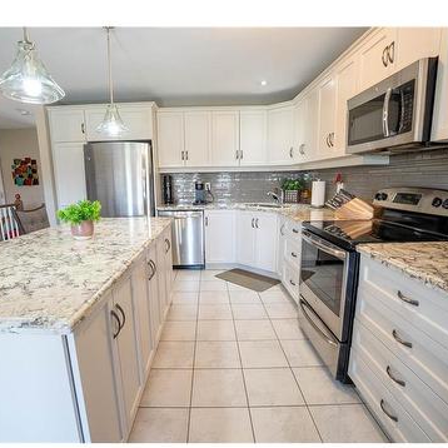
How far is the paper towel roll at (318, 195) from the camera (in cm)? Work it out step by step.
Endpoints: (318, 180), (317, 207)
True size ~ 31.5 cm
Apparent size = sqrt((318 - 317)**2 + (207 - 180)**2) = 27 px
Focal length ~ 270 px
Depth = focal length * true size / apparent size = 270 * 31.5 / 27 = 315.0 cm
